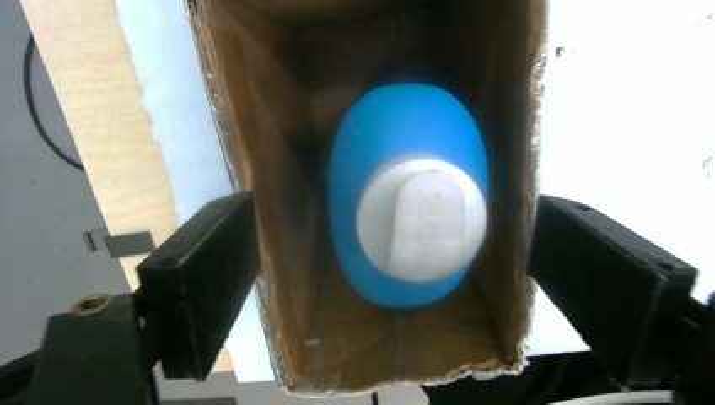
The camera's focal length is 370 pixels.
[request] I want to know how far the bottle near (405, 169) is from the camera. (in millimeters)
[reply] 83 mm
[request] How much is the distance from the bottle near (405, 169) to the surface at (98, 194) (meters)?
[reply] 0.335 m
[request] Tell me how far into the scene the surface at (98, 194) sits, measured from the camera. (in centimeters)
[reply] 31.8 cm
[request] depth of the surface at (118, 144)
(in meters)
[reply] 0.301 m
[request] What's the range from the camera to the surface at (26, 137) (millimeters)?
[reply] 969 mm
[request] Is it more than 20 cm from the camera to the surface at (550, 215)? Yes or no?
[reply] No
